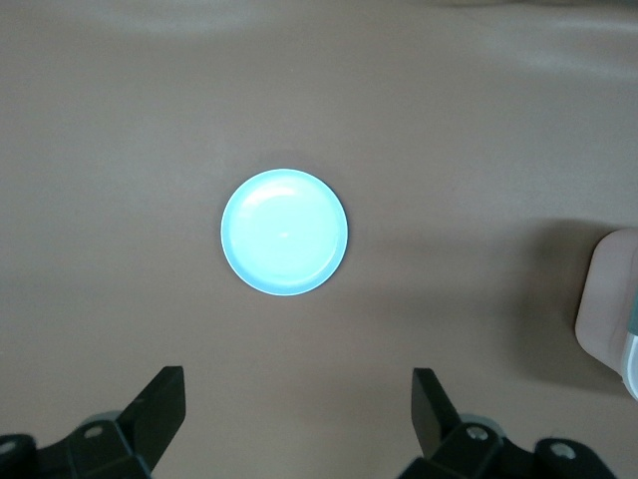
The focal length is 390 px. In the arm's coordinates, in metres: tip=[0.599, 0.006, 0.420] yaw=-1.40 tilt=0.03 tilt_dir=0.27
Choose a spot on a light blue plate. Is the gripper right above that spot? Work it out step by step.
Light blue plate: at (284, 225)
Spot straight below the gripper: (316, 270)
Error right in the picture ≈ -0.046 m
Error up in the picture ≈ 0.068 m
Picture right, in the arm's axes = (cos(yaw), sin(yaw)) = (cos(-1.40), sin(-1.40)) = (0.170, -0.985)
Picture up, in the arm's axes = (-sin(yaw), cos(yaw)) = (0.985, 0.170)
Move = error right * picture right + error up * picture up = -0.046 * (0.170, -0.985) + 0.068 * (0.985, 0.170) = (0.059, 0.057) m
Target = tip + move = (0.599, 0.006) + (0.059, 0.057) = (0.658, 0.063) m
Distance to move = sqrt(0.059^2 + 0.057^2) = 0.082 m
Lined up (within 0.02 m)? 0.082 >= 0.02, so no
